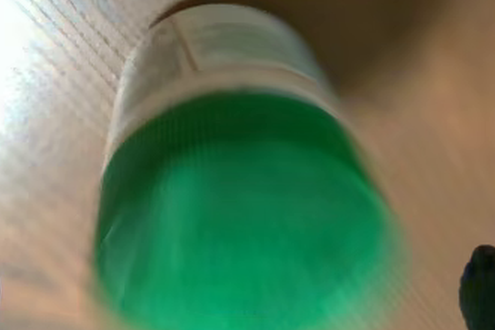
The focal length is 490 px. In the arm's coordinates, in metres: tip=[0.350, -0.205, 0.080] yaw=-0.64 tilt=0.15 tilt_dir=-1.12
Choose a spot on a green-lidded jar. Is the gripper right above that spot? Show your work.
Green-lidded jar: pixel (248, 258)
Where the gripper would land: (217, 263)
Gap right in the picture ≈ 0.006 m
Gap up in the picture ≈ 0.000 m
Picture right, in the arm's axes = (cos(yaw), sin(yaw)) = (cos(-0.64), sin(-0.64)) = (0.802, -0.597)
Picture up, in the arm's axes = (-sin(yaw), cos(yaw)) = (0.597, 0.802)
Move = gap right · picture right + gap up · picture up = 0.006 · (0.802, -0.597) + 0.000 · (0.597, 0.802) = (0.005, -0.004) m
New position = tip + move = (0.350, -0.205) + (0.005, -0.004) = (0.355, -0.209) m
Length of the move = √(0.005² + (-0.004)²) = 0.006 m
Lined up (within 0.02 m)? 0.006 < 0.02, so yes
